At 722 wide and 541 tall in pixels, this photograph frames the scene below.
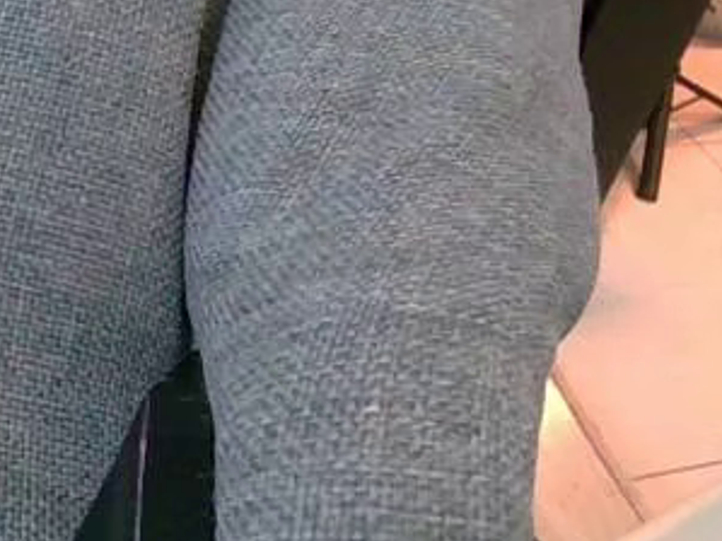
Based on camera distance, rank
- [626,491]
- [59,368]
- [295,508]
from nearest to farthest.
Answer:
[295,508]
[59,368]
[626,491]

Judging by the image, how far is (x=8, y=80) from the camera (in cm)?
9.7

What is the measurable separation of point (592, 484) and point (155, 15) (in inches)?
37.42

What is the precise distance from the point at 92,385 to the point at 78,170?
2.2 cm

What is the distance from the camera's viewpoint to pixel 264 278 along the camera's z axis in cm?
8.1

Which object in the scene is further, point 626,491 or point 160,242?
point 626,491

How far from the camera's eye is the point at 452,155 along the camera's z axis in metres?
0.090

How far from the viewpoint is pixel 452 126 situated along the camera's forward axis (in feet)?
0.306

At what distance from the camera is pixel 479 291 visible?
0.255ft

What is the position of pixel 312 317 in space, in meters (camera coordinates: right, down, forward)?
(-0.004, 0.004, 0.075)

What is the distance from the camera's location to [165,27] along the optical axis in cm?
10.5

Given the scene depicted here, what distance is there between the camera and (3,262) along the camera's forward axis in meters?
0.091

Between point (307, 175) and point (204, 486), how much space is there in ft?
0.098

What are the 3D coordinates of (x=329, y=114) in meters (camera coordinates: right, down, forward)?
(-0.003, -0.015, 0.093)

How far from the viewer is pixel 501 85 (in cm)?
10.2

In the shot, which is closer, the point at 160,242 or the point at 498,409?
the point at 498,409

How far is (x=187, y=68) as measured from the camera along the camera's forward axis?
0.341 feet

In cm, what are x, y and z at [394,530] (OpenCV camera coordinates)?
(0.2, 1.6, 6.4)

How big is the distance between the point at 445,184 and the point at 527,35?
35 mm

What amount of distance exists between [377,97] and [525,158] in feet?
0.049

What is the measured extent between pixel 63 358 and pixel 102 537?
0.081ft

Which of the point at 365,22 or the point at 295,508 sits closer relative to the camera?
the point at 295,508

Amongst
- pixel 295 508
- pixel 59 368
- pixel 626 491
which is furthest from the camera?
pixel 626 491
